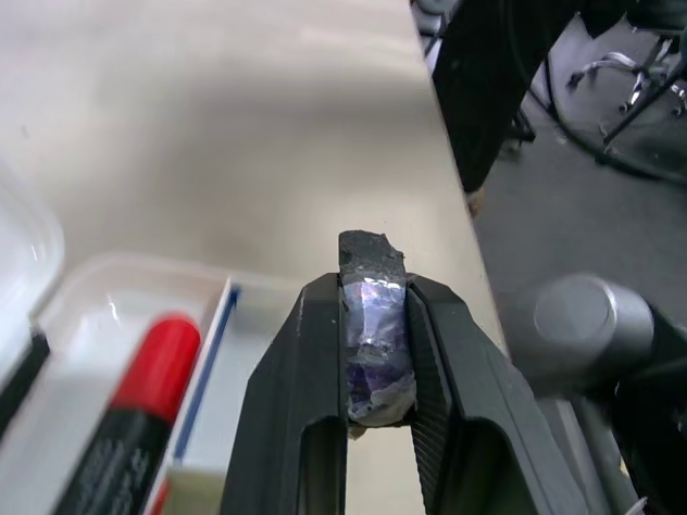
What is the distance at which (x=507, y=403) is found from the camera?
63 mm

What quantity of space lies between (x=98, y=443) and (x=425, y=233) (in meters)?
0.143

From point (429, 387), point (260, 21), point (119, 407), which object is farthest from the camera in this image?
point (260, 21)

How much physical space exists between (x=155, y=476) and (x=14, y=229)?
0.352 feet

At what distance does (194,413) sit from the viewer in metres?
0.124

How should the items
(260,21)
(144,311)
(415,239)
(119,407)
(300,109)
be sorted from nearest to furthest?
1. (119,407)
2. (144,311)
3. (415,239)
4. (300,109)
5. (260,21)

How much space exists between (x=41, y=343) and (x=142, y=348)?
0.038 meters

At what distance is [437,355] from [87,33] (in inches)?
12.41

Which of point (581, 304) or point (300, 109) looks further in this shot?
point (581, 304)

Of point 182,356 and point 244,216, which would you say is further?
point 244,216

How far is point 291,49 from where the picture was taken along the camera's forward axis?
0.967 ft

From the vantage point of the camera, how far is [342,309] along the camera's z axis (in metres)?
0.080

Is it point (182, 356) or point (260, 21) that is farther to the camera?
point (260, 21)

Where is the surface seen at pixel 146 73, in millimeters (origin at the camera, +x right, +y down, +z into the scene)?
(-116, -109, 250)

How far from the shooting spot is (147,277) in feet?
0.508

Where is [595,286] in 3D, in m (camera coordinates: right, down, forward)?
(0.199, 0.023, 0.336)

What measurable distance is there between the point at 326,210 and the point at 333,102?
95 mm

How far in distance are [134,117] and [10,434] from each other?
0.158 meters

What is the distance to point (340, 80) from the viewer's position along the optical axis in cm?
27.6

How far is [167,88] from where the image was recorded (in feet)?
0.790

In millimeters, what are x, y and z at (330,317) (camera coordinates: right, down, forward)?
(-2, 11, 76)

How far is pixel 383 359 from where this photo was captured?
0.077 meters

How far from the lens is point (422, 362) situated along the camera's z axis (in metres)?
0.074
